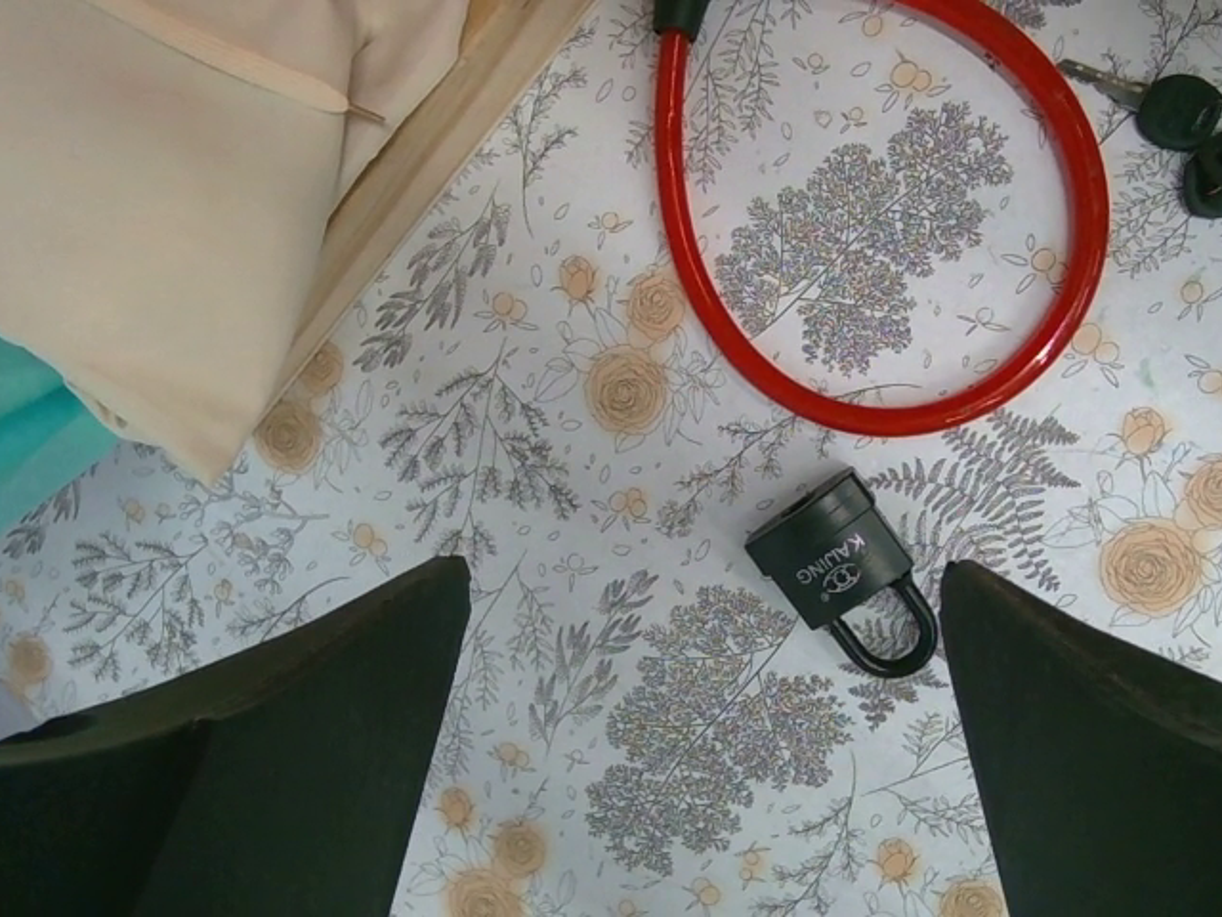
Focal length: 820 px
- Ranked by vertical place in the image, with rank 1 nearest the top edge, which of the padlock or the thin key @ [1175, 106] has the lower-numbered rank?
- the thin key
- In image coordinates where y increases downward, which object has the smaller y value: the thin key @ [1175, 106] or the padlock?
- the thin key
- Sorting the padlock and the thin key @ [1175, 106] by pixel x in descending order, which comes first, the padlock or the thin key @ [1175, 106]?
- the thin key
